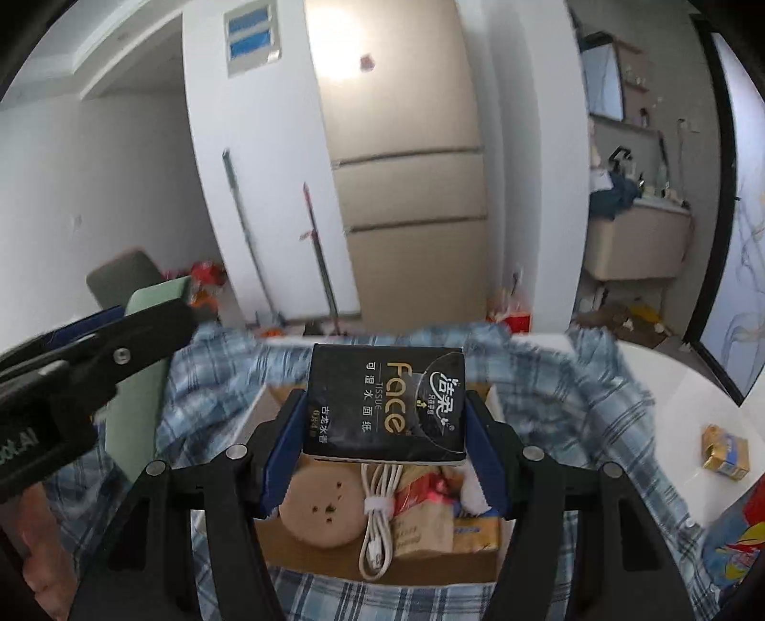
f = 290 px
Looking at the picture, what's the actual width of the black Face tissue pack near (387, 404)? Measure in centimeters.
6.1 cm
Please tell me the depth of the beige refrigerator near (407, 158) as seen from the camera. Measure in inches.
34.1 in
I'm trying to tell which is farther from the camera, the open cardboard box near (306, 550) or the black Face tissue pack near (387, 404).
the open cardboard box
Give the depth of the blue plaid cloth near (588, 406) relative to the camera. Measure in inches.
8.6 in
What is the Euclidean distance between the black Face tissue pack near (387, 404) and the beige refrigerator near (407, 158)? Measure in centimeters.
94.9 cm
